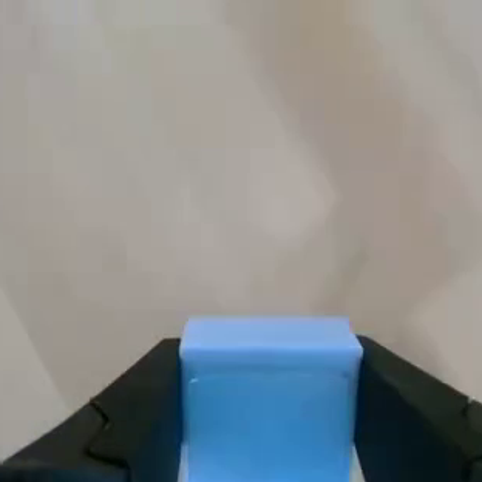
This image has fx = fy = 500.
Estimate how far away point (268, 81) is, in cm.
20.0
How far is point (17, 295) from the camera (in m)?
0.206
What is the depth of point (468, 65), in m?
0.195
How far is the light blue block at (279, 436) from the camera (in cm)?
9.4
